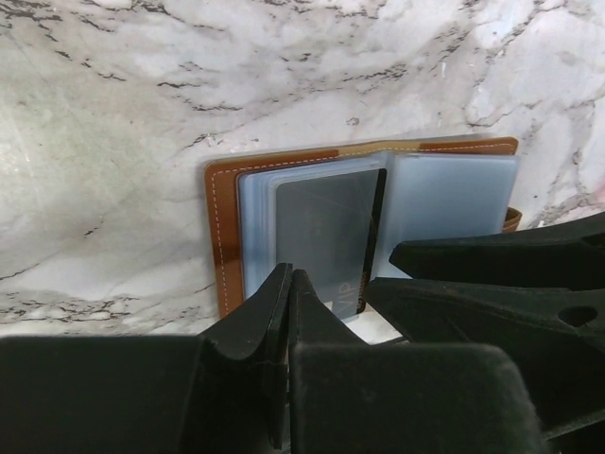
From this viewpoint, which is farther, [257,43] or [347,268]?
[347,268]

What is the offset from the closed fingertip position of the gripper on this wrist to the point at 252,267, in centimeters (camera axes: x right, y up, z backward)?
(-1.7, 0.3, -1.4)

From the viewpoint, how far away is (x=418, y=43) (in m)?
0.16

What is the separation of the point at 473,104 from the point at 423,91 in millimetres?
35

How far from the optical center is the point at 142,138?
0.422ft

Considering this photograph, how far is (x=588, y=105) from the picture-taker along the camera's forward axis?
0.752 ft

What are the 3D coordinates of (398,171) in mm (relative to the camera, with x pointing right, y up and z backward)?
(42, 27, -166)

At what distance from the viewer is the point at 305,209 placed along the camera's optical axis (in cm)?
15.7

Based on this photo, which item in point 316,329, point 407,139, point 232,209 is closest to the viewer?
point 316,329

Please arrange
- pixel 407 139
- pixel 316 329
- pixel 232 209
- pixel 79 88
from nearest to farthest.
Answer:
pixel 316 329 < pixel 79 88 < pixel 232 209 < pixel 407 139

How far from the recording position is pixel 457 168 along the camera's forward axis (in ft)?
0.55

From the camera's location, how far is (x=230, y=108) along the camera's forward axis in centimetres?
13.7

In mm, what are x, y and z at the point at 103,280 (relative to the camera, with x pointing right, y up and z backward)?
(-80, -19, -147)

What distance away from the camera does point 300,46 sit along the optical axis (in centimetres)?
13.7

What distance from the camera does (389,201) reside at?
17.4 centimetres

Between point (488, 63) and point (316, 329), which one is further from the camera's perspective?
point (488, 63)

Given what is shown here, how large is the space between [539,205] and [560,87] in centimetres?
8.3

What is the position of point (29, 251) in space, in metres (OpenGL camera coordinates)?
(-0.098, -0.007, -0.130)

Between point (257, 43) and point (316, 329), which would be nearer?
point (316, 329)

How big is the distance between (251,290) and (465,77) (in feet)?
0.47

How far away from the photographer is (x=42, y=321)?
0.471 feet

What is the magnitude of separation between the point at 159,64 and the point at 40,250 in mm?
78

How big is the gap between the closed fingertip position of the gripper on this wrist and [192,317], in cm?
5.7

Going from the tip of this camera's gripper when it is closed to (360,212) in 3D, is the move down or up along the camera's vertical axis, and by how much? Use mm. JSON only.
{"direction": "up", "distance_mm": 28}

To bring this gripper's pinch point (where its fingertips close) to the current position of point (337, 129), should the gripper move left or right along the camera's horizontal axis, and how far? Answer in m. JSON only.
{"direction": "right", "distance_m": 0.020}

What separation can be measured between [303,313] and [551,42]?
200mm

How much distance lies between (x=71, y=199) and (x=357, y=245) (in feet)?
0.40
